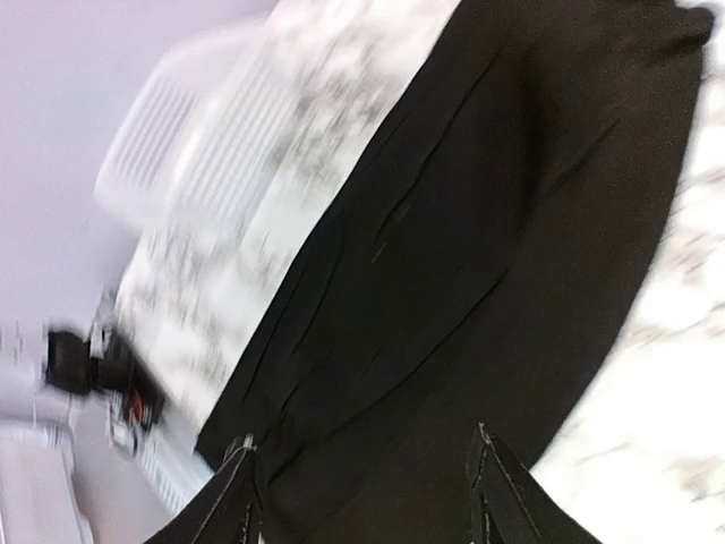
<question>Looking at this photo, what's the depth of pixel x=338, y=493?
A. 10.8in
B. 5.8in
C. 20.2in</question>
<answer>A.</answer>
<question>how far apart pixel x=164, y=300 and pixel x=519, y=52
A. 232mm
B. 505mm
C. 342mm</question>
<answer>B.</answer>
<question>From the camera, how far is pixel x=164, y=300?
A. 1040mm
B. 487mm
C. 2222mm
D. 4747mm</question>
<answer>B.</answer>
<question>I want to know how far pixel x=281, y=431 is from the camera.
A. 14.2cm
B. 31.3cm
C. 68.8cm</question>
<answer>B.</answer>
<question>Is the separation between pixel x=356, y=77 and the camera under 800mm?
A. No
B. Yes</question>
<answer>B.</answer>
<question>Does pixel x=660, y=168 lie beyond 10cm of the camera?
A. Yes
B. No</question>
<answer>A.</answer>
